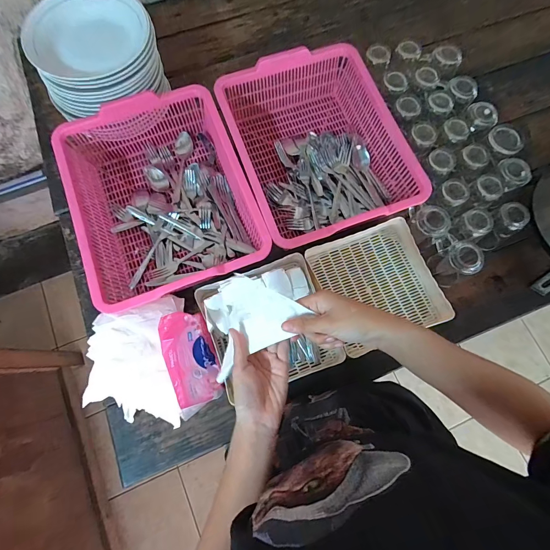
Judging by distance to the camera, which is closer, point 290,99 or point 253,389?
point 253,389

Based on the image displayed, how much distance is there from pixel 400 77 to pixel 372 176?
0.202 meters

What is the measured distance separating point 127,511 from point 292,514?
1190 mm

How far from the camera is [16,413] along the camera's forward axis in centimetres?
86.8

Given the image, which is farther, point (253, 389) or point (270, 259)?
point (270, 259)

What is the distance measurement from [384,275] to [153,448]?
0.536 metres

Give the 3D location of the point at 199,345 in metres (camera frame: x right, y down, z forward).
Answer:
(-0.127, 0.118, 0.535)

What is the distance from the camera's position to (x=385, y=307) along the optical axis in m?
0.627

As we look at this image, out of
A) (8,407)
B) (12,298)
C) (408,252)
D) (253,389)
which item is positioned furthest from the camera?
(12,298)

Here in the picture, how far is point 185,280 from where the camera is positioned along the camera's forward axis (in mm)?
541

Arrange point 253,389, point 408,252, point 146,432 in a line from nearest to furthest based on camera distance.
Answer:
point 253,389
point 146,432
point 408,252

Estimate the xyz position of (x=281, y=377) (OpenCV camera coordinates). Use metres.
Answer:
(0.008, 0.119, 0.370)

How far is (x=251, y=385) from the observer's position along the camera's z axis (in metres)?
0.355

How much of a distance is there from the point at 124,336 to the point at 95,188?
32.9cm

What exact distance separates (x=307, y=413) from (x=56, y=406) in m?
0.961

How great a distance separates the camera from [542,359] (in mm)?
1281

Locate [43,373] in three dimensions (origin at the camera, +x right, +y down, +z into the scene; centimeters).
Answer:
(-74.1, 31.6, 101.9)

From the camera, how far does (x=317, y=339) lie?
35.4 centimetres

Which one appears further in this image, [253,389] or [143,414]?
[143,414]

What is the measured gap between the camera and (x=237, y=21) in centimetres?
82.0

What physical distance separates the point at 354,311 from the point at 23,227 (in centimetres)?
158.2

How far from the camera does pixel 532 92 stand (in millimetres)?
753

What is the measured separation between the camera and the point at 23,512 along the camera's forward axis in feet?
2.485
